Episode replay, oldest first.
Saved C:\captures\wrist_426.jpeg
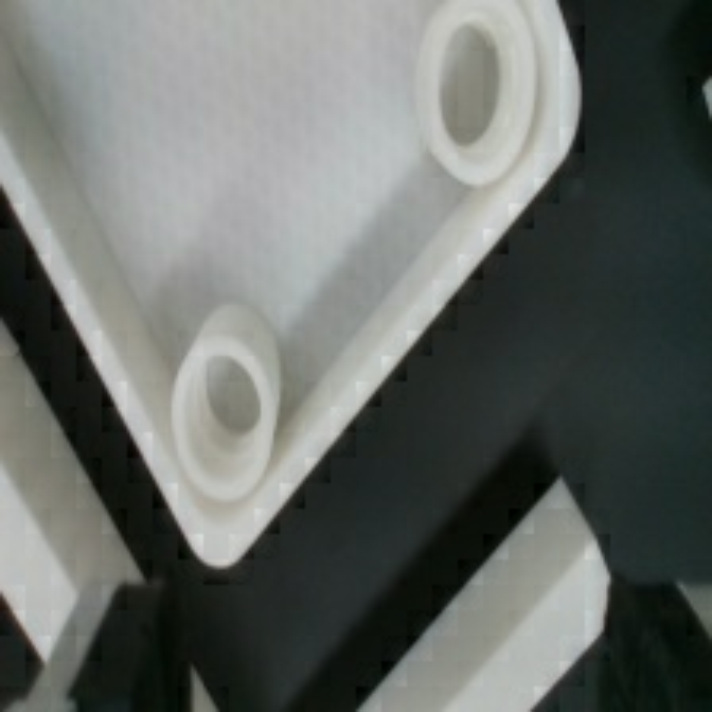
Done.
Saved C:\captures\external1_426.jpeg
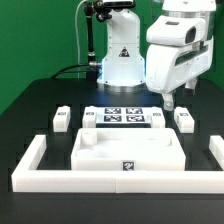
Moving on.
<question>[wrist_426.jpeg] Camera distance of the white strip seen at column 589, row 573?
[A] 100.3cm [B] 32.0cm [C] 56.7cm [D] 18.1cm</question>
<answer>D</answer>
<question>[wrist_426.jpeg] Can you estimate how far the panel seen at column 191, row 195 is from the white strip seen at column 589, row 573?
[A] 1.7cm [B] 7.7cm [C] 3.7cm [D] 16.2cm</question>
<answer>D</answer>
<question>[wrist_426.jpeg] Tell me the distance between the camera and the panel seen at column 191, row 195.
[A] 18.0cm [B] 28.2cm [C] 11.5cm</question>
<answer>A</answer>
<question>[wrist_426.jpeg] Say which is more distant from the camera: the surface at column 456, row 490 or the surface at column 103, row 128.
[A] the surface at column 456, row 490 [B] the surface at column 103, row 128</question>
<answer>A</answer>
